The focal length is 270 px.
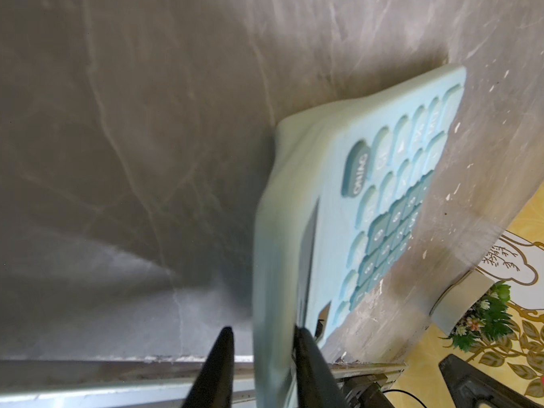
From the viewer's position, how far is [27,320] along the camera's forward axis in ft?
0.24

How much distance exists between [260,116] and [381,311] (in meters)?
0.28

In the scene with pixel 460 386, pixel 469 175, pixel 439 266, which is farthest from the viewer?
pixel 439 266

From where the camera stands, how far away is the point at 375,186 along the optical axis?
0.331 feet

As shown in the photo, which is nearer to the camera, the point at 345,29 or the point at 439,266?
the point at 345,29

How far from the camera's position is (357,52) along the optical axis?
96 mm

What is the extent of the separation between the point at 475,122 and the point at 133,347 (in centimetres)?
24.8

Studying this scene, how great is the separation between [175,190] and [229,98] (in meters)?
0.03

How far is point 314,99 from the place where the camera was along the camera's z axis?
0.10 meters

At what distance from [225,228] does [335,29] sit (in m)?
0.07

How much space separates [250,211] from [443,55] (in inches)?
4.74

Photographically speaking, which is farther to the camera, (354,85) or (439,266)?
(439,266)

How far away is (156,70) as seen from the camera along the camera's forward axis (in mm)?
61

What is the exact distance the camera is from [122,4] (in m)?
0.05

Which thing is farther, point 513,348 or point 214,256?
point 513,348

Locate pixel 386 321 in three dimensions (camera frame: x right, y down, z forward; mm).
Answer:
(136, 130, 333)

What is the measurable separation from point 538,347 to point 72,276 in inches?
31.70

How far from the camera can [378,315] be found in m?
0.30

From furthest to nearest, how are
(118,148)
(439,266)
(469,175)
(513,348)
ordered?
(513,348), (439,266), (469,175), (118,148)

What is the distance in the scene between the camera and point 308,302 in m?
0.10

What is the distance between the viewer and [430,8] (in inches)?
4.30

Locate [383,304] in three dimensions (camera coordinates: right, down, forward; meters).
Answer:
(0.113, 0.096, 0.286)

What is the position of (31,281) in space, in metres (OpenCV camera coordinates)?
(-0.062, 0.019, 0.067)
